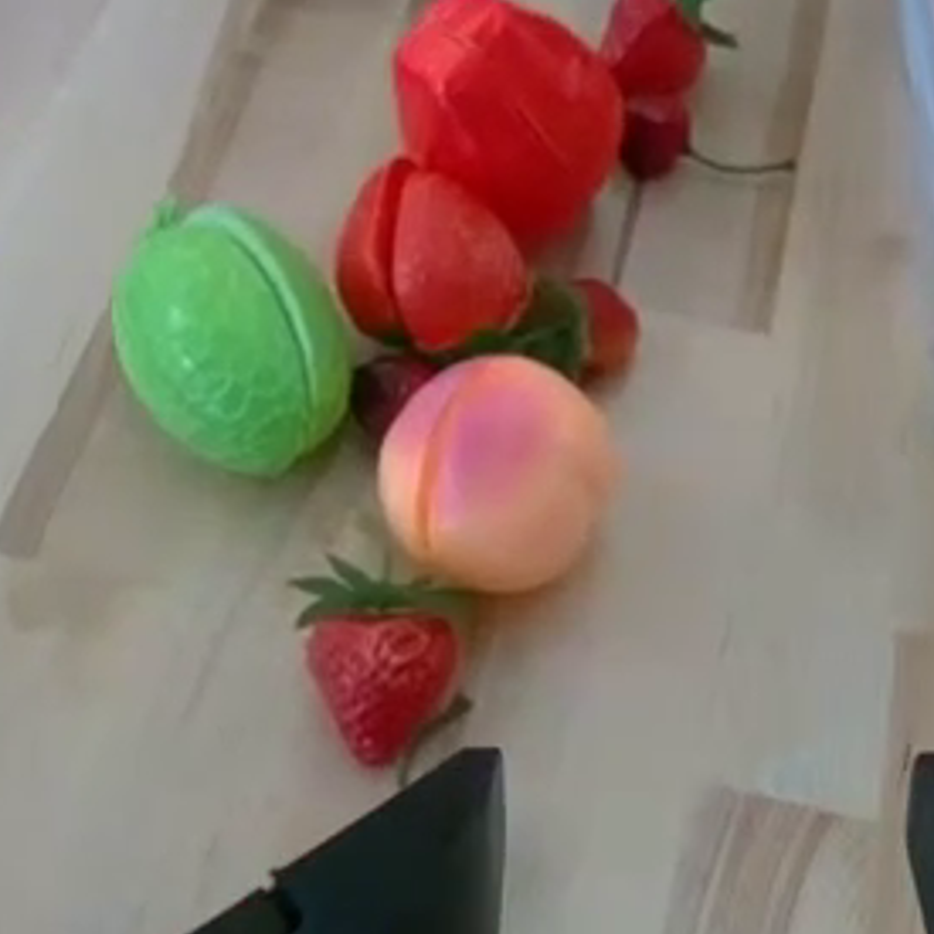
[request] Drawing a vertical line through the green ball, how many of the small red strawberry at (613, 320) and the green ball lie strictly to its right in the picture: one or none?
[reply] one
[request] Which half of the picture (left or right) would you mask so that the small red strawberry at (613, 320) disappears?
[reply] right
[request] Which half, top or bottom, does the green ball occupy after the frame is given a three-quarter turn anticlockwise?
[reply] top
